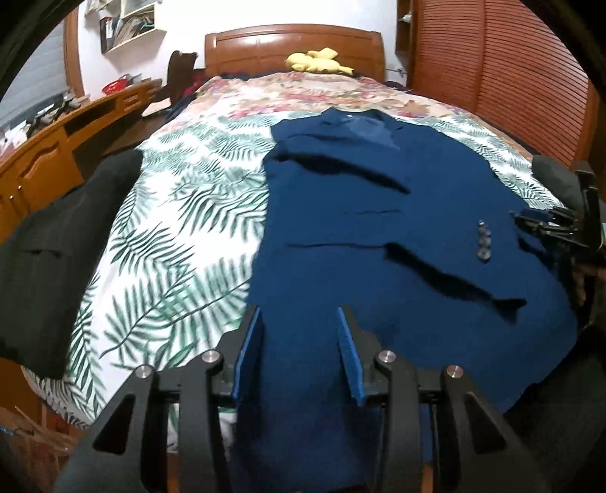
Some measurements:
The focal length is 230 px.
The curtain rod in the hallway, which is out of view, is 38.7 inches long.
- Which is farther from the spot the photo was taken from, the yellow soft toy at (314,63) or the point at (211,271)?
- the yellow soft toy at (314,63)
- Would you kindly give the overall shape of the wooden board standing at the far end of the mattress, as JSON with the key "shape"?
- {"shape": "wide rectangle with a gently curved top"}
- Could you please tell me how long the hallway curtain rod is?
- The hallway curtain rod is 38.7 inches long.
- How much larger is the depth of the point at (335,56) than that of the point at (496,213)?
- about 111.7 cm
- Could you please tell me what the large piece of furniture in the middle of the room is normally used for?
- It is normally used for sleeping or resting on.
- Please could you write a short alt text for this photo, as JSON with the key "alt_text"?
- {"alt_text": "A gripper's two black jaws in front of a bed with a navy blue garment laid out on it, in a room with wooden furniture."}
